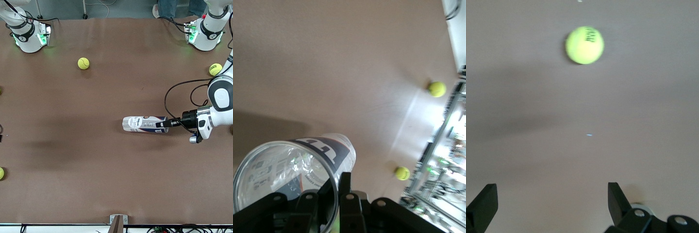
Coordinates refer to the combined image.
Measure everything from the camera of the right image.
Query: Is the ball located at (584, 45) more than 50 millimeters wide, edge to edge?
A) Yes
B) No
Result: A
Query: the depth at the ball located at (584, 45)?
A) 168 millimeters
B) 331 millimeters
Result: B
